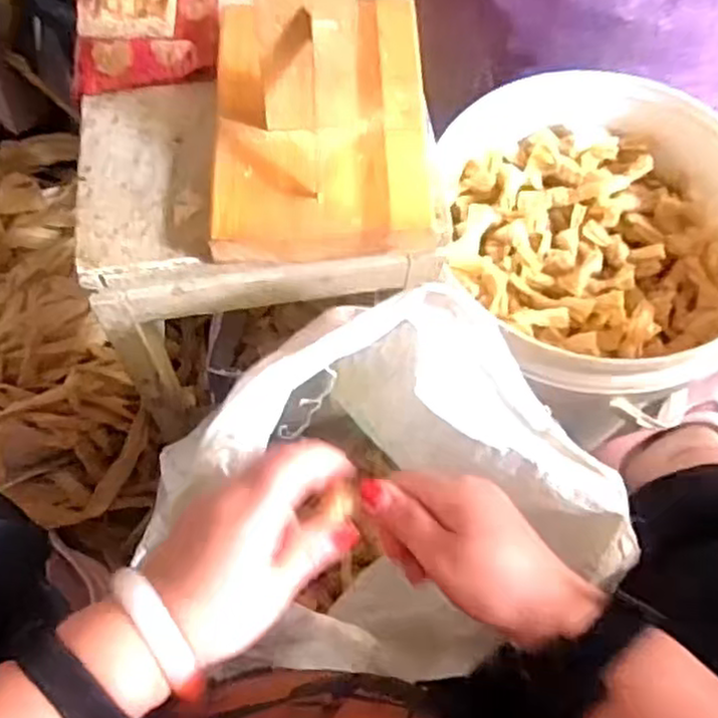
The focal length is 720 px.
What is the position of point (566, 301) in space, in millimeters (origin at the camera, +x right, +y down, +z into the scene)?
(171, -44, 637)

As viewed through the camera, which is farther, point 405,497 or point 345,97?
point 345,97

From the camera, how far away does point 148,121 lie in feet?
1.75

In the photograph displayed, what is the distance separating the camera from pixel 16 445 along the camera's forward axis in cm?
72.0

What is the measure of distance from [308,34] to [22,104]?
63.1 cm

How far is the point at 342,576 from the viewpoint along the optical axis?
0.67 metres

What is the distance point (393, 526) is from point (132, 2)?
1.478 feet

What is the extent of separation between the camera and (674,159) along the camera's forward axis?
71.8 centimetres

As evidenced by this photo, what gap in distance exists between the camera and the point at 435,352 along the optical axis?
1.479 feet

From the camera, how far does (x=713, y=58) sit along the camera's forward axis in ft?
2.68

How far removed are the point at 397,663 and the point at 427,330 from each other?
276mm

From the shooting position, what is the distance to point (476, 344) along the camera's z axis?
0.46 meters

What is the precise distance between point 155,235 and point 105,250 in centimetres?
3.4

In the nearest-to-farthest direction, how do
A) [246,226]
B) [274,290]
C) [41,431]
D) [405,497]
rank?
[405,497] → [246,226] → [274,290] → [41,431]

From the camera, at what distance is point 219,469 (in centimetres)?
42.0

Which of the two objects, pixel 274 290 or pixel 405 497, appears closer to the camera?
pixel 405 497

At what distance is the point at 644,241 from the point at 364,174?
0.34 meters

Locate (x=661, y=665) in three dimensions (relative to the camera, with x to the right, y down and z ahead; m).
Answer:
(0.135, 0.140, 0.328)

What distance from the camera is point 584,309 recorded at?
0.63 meters

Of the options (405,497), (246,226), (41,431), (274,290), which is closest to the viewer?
(405,497)

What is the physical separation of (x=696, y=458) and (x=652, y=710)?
48.3cm

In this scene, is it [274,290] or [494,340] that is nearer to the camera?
[494,340]

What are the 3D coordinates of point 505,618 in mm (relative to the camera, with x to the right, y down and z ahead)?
(70, 127, 347)
